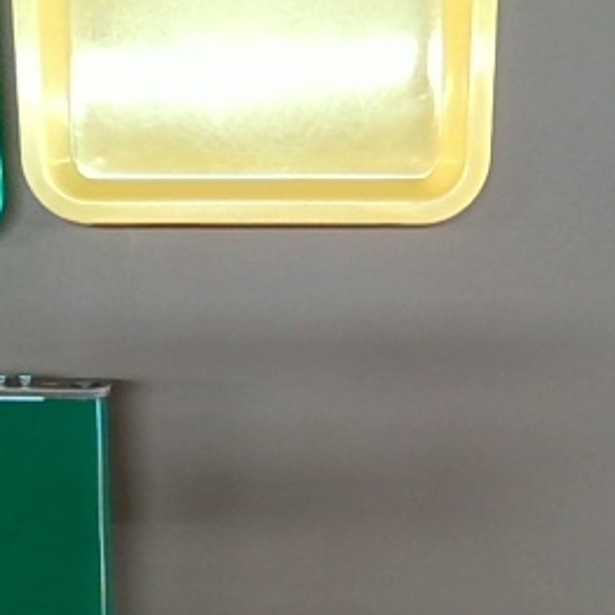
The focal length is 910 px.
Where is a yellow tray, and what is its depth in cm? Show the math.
Pixel: (257, 3)
Edges: (15, 22), (494, 22)
Size in the image = 494 − 15 = 479 px
Actual size ≈ 26.3 cm
Depth = focal length × actual size / size in the image = 910 × 26.3 / 479 = 50.0 cm
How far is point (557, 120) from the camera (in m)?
0.533
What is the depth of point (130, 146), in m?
0.538
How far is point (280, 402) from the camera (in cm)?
56.9
